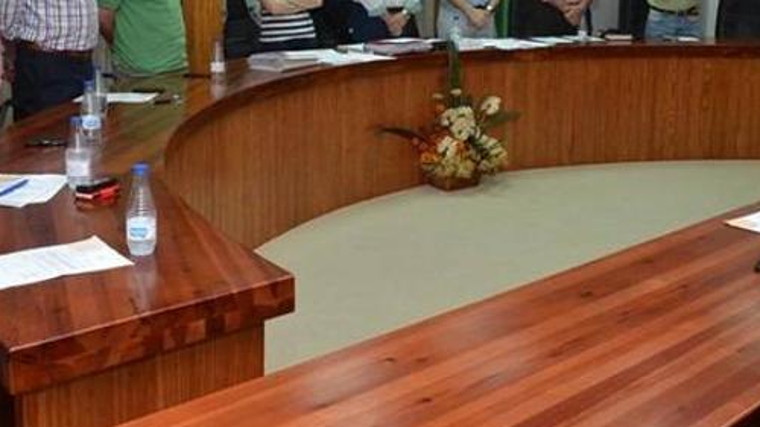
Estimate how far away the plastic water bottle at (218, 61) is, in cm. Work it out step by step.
Edges: (218, 39), (218, 79)
Real size ≈ 16.7 cm
Size in pixels = 79 - 39 = 40 px
Focal length ≈ 1020 px
Depth = focal length × real size / size in pixels = 1020 × 16.7 / 40 = 425.9 cm
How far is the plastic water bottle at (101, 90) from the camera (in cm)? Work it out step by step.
Edges: (99, 68), (104, 118)
Real size ≈ 16.6 cm
Size in pixels = √((104 - 99)² + (118 - 68)²) = 50 px
Depth = focal length × real size / size in pixels = 1020 × 16.6 / 50 = 338.6 cm
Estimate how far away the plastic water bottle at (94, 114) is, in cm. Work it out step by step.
Edges: (94, 72), (93, 143)
Real size ≈ 21.9 cm
Size in pixels = √((94 - 93)² + (143 - 72)²) = 71 px
Depth = focal length × real size / size in pixels = 1020 × 21.9 / 71 = 314.6 cm
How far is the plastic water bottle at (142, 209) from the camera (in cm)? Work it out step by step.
Edges: (141, 161), (141, 257)
Real size ≈ 18.7 cm
Size in pixels = 257 - 161 = 96 px
Depth = focal length × real size / size in pixels = 1020 × 18.7 / 96 = 198.7 cm
